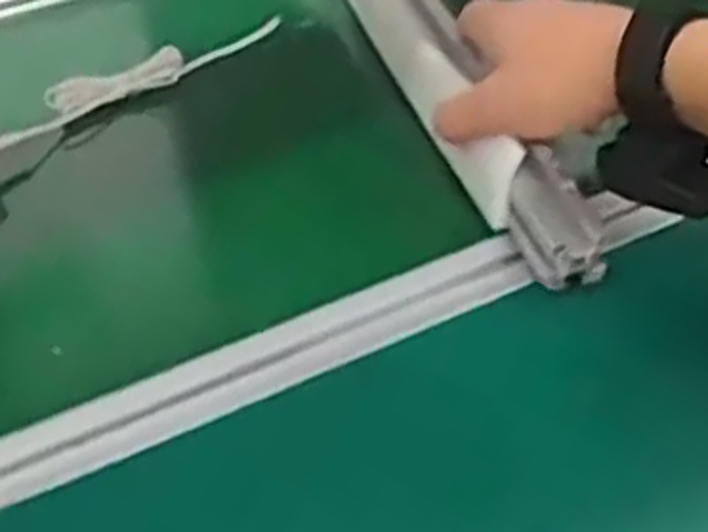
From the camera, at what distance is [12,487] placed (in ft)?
1.67

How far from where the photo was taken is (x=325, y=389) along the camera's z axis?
51.8cm

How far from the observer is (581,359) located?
0.53 meters

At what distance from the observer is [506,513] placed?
0.50 metres

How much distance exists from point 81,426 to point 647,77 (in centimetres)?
30.9

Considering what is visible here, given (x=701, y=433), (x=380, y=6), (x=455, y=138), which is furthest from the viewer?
(x=380, y=6)

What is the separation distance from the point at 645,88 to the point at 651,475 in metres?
0.18

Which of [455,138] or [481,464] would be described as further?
[455,138]

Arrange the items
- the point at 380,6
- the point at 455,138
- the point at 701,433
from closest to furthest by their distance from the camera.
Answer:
the point at 701,433
the point at 455,138
the point at 380,6

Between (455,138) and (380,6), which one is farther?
(380,6)

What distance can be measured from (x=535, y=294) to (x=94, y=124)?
33.5 centimetres

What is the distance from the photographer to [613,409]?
50.3 cm

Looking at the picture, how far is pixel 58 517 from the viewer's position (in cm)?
50.4

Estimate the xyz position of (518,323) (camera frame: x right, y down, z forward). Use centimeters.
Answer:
(7.7, 2.7, 54.2)

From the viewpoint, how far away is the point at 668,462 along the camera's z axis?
1.599ft

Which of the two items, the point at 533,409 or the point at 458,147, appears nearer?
the point at 533,409

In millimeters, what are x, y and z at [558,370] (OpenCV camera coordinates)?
(93, 48, 521)

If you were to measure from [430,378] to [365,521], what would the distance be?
0.07 meters

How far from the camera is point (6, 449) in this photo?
526mm

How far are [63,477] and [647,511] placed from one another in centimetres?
25.4

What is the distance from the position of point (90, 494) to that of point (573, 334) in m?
0.23

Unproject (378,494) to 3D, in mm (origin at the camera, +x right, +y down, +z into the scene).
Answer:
(11, 102, 510)

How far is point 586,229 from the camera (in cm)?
55.8
